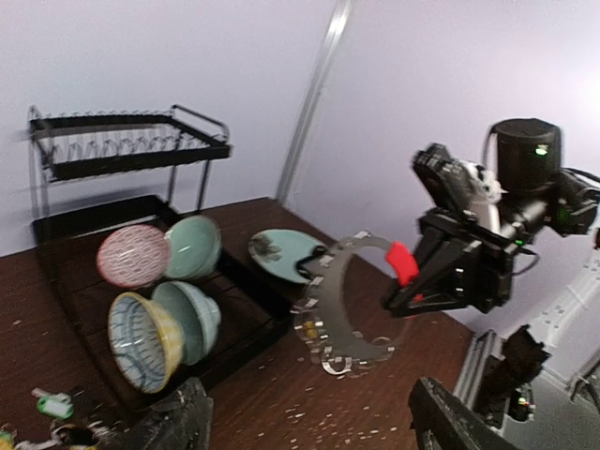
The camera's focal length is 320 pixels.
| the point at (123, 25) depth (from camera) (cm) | 38.6 |
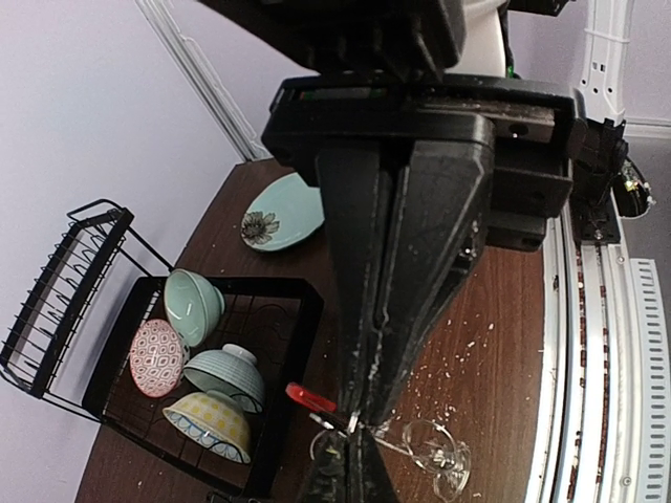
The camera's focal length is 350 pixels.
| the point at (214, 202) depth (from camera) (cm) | 79.2 |
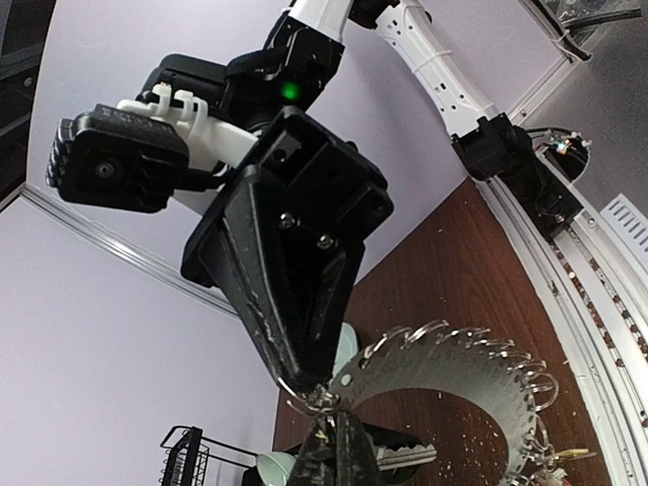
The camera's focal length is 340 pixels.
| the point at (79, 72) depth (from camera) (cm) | 51.9 |
